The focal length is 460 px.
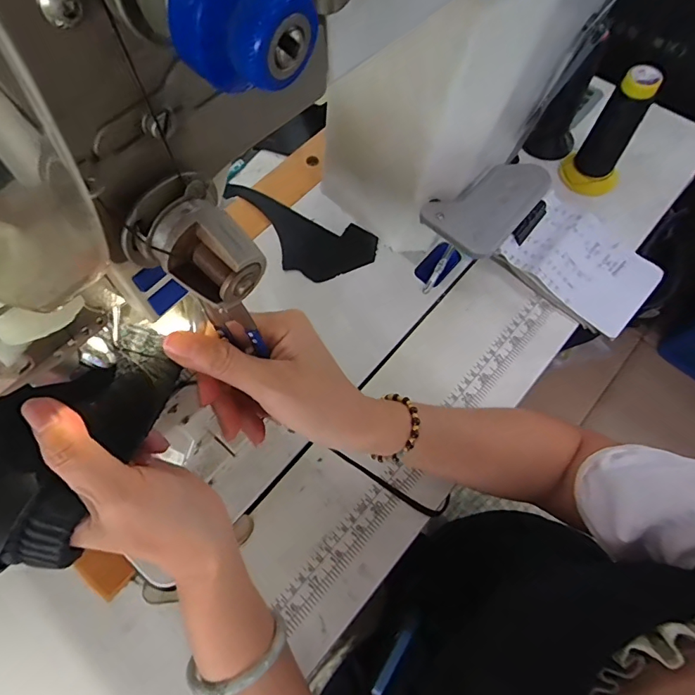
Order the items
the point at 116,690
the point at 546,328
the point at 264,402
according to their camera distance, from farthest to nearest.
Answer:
the point at 546,328, the point at 116,690, the point at 264,402

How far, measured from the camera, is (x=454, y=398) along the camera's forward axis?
0.432 m

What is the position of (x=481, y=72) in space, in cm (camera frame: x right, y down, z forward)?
(8.1, -16.7, 28.1)

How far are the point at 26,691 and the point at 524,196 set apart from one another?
559 millimetres

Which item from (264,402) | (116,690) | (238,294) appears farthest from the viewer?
(116,690)

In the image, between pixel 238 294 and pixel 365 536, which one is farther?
pixel 365 536

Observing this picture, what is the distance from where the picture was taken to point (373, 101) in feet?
1.120

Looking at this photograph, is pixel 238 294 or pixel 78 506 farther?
pixel 78 506

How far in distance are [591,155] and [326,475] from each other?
472 millimetres

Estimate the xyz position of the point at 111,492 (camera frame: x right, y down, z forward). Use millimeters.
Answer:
(-103, 63, 203)

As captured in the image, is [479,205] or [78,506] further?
[479,205]

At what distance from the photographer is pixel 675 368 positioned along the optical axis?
61.38 inches

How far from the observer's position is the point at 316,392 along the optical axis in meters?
0.242

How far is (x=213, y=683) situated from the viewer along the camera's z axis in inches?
10.01

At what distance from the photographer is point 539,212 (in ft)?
1.656

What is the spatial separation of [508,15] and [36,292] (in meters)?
0.267

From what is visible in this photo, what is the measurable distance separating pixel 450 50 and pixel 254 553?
0.385m

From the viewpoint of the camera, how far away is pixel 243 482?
0.404 metres

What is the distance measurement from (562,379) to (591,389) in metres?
0.092

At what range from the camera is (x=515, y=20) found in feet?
0.808

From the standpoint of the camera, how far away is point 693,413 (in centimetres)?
143.6

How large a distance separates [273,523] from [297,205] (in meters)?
0.317

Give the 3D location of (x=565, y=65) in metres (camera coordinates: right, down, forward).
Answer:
(0.169, -0.220, 0.359)
